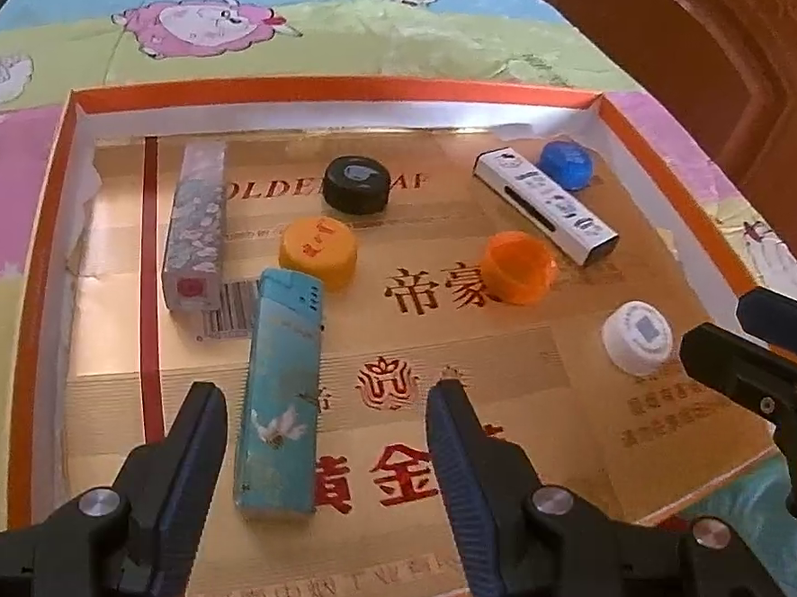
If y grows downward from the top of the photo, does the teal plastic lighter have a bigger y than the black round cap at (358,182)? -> yes
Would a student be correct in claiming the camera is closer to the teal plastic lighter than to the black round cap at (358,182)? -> yes
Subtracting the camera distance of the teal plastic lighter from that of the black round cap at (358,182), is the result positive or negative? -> positive
